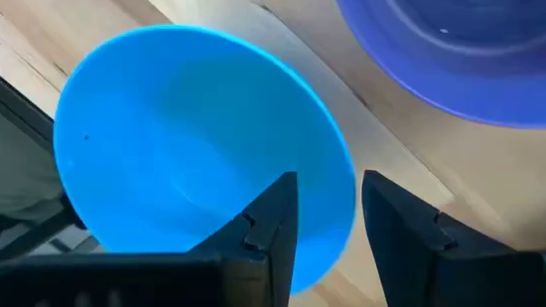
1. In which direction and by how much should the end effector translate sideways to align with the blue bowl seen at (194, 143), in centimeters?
Left by 6.6 centimeters
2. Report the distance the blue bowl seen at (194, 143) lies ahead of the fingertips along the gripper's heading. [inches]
2.1 inches
